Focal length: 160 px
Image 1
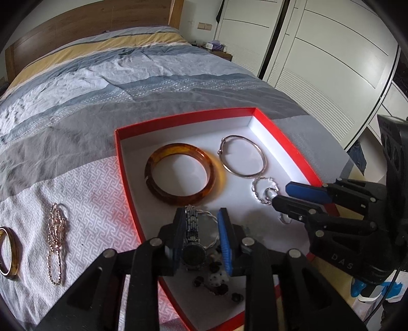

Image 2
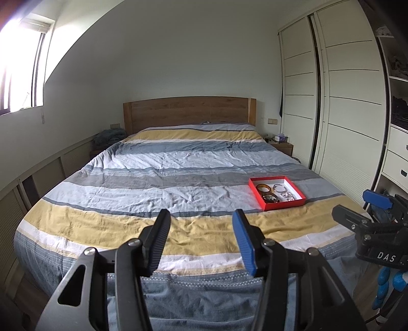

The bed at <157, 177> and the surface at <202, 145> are 27.5 inches apart.
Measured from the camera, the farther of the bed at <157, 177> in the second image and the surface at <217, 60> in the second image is the surface at <217, 60> in the second image.
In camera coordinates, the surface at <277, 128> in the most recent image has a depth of 87.6 inches.
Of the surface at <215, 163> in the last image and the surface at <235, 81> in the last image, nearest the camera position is the surface at <215, 163> in the last image.
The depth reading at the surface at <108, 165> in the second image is 38.7 inches.
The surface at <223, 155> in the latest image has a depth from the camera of 45.8 inches.
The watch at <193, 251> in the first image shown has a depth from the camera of 4.6 inches.
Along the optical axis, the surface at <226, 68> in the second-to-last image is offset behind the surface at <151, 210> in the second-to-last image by 14.1 inches.
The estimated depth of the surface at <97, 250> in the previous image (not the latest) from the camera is 4.1 inches.
